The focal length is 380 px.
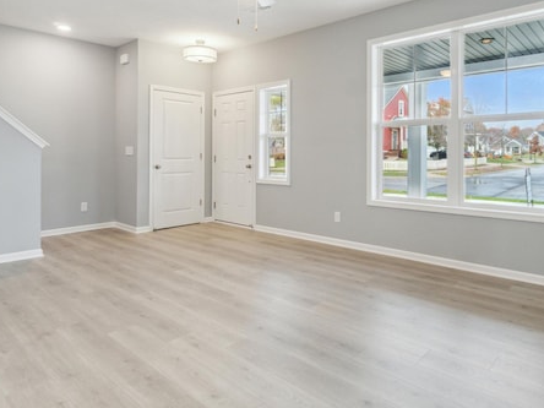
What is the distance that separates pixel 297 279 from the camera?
362cm

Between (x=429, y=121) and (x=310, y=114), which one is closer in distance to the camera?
(x=429, y=121)

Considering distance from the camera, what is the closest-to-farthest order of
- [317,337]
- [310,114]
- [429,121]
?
[317,337]
[429,121]
[310,114]

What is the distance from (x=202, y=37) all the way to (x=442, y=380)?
5.11 metres

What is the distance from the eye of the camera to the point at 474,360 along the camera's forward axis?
2.19 metres

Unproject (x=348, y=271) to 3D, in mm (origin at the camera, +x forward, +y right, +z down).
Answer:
(3837, 772, 661)

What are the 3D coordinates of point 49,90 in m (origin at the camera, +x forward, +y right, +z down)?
(5.57, -3.16, -1.64)

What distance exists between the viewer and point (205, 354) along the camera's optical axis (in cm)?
235

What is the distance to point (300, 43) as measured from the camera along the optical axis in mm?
5087

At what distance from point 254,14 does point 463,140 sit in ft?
9.18

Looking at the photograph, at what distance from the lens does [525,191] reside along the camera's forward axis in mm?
3506

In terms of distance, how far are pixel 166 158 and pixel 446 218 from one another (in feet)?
13.7

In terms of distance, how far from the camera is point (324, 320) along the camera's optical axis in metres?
2.76

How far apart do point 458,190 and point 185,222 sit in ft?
13.8

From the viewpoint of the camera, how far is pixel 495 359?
7.20 ft

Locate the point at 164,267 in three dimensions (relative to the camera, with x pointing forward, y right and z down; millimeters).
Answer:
(4105, -1093, 643)

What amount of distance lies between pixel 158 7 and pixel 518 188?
14.1ft

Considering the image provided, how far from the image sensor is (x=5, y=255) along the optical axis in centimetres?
436

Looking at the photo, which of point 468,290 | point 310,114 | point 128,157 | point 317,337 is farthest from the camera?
point 128,157

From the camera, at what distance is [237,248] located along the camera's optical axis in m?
4.87

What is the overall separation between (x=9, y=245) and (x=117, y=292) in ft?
6.01

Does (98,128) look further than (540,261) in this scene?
Yes
